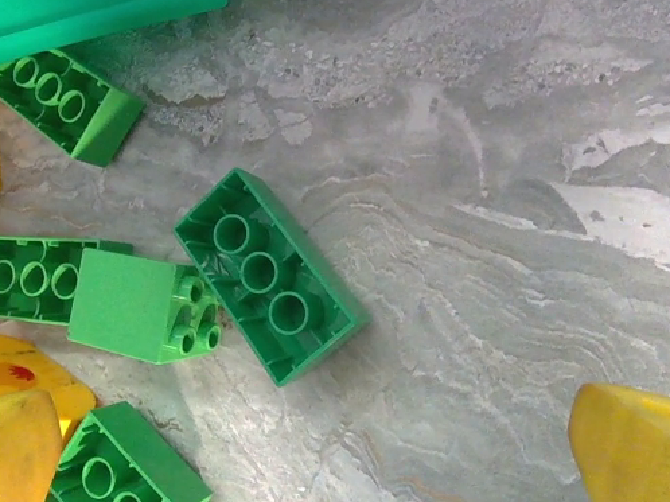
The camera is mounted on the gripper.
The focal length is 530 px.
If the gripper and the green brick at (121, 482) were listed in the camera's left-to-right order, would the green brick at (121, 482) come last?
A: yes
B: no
B

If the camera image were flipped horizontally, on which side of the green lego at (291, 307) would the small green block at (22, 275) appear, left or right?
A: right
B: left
A

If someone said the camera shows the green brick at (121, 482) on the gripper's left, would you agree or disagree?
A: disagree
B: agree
B

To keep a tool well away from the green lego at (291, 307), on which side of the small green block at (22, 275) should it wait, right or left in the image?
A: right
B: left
B

